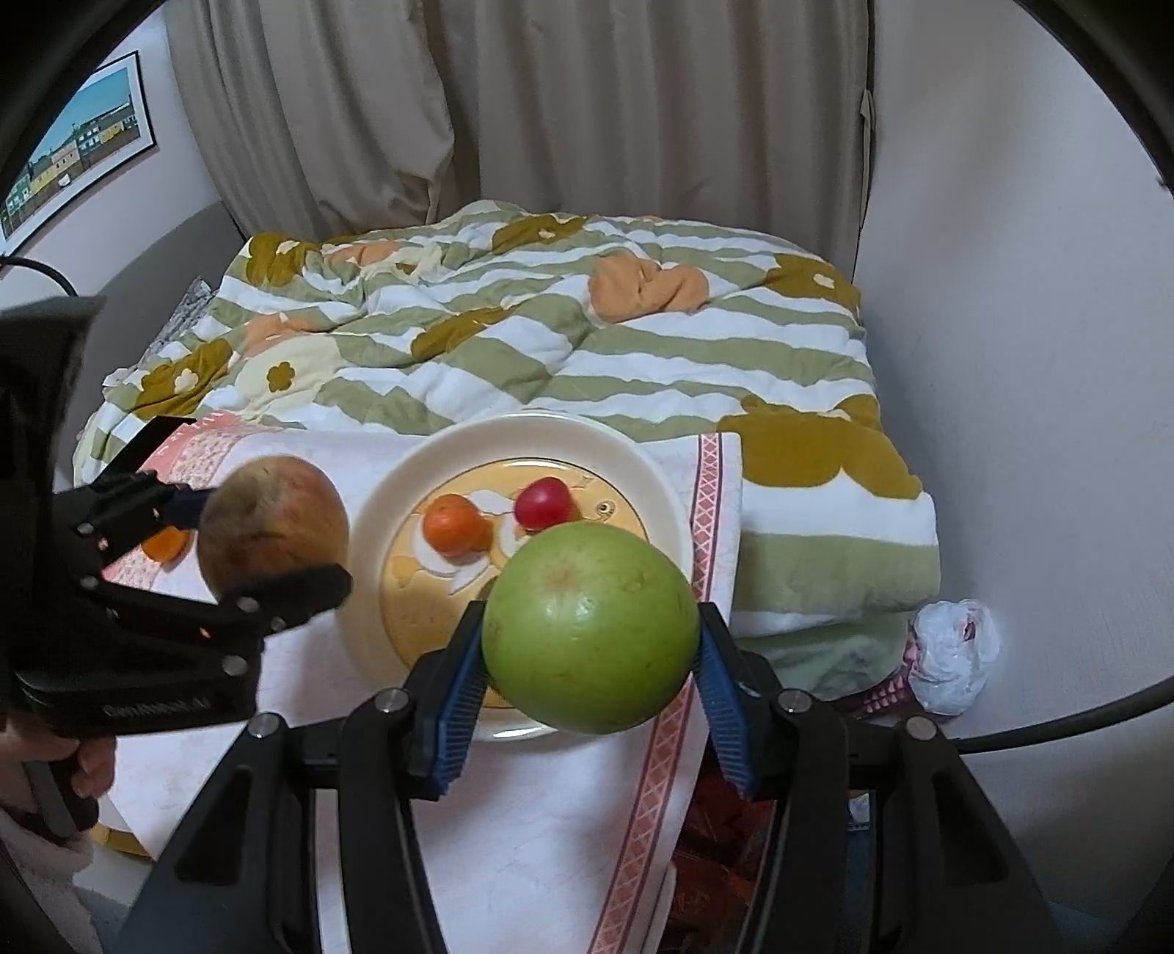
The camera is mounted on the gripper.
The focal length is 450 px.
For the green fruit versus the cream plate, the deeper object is the cream plate.
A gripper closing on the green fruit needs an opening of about 5 centimeters.
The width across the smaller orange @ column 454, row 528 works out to 4 centimeters.
